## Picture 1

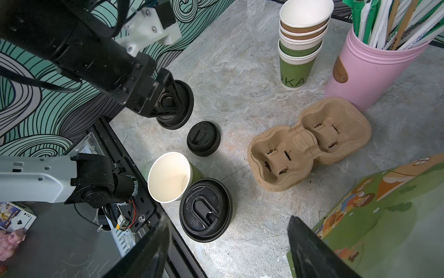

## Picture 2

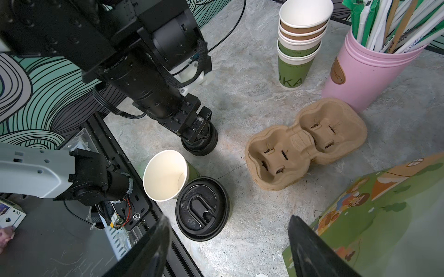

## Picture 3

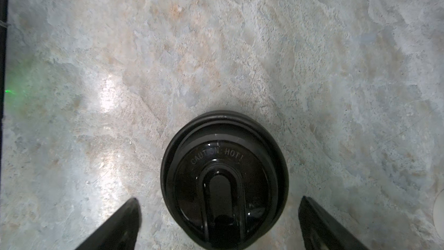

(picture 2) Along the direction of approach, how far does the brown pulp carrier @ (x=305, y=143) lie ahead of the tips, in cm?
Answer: About 18.2 cm.
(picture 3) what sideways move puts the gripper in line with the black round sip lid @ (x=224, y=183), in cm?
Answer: Right: 0.5 cm.
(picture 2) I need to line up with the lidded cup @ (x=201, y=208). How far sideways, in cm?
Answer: Left: 3.7 cm.
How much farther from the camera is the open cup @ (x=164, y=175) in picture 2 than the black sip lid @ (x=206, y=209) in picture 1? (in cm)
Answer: 9.8 cm.
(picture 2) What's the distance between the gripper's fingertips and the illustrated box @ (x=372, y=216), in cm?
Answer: About 17.0 cm.
